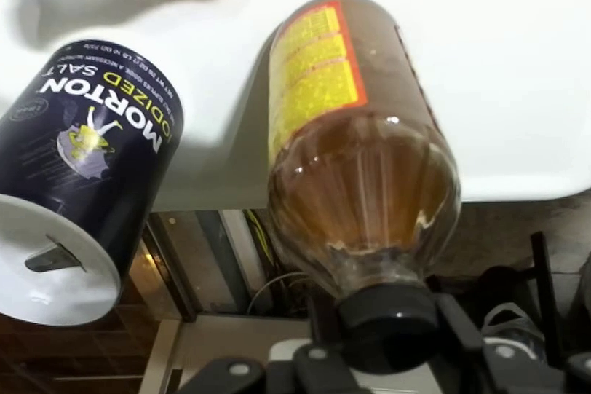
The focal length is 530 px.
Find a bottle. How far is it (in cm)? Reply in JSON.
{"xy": [362, 188], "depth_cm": 16.5}
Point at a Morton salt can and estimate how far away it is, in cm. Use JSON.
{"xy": [32, 224], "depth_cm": 21.4}
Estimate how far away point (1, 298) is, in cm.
25.0
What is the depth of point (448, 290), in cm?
162.8
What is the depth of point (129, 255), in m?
0.245
